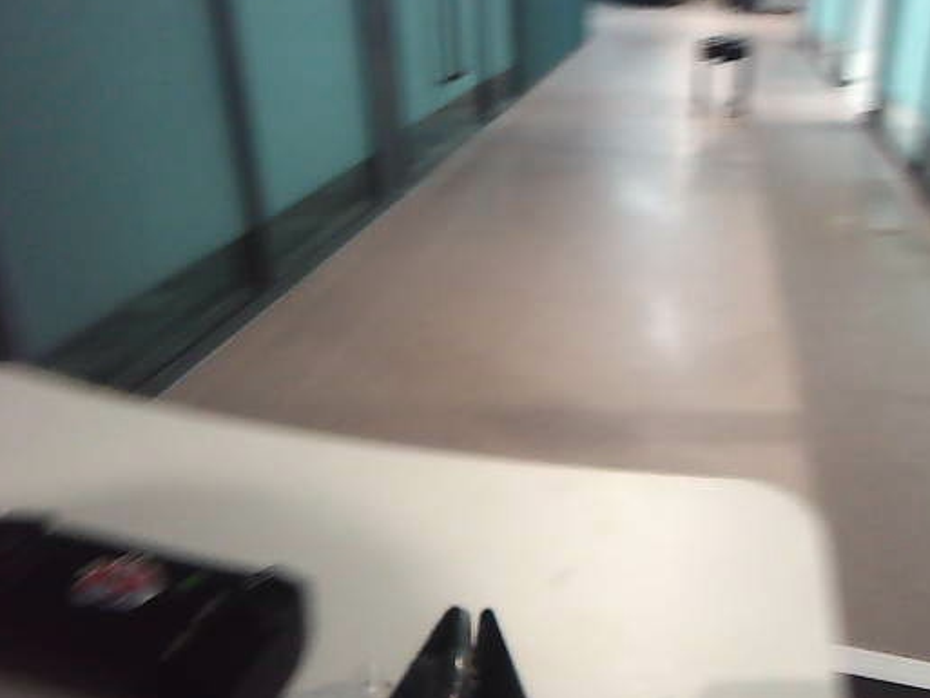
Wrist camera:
fingertip-to-remote control at column 120, row 615 distance	16.5 inches
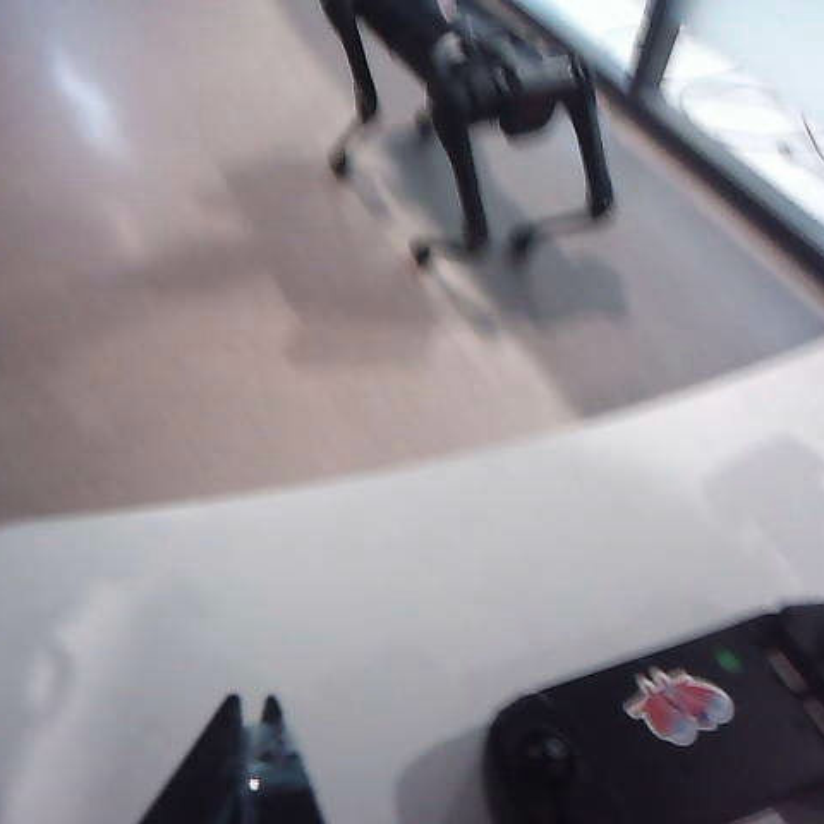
fingertip-to-remote control at column 687, row 740 distance	13.7 inches
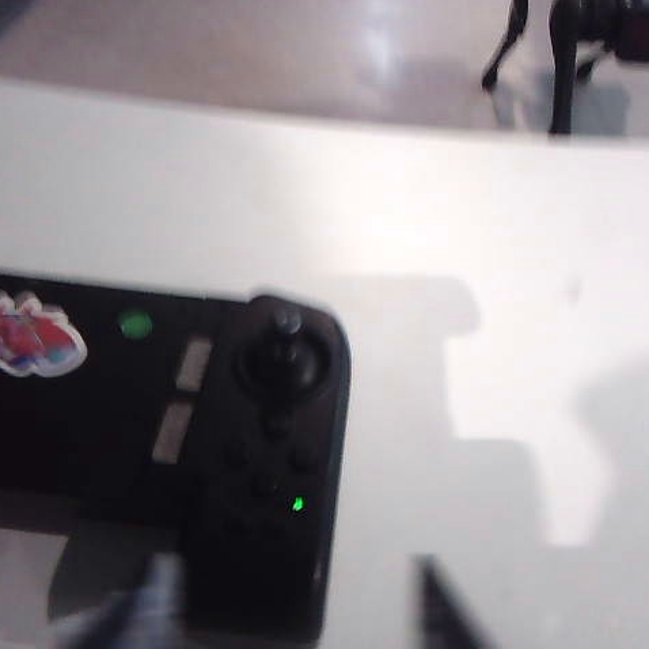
fingertip-to-remote control at column 110, row 432 distance	4.2 inches
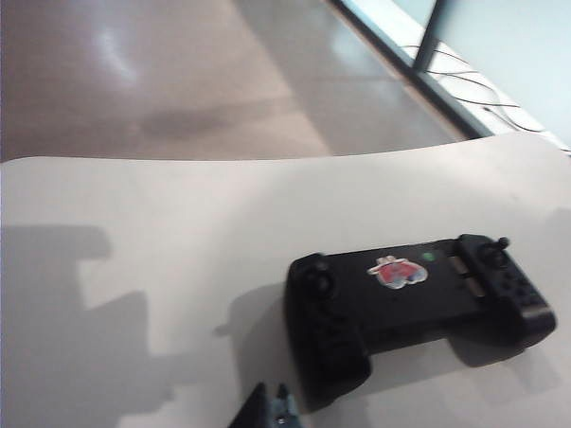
fingertip-to-remote control at column 417, row 303 distance	11.0 inches
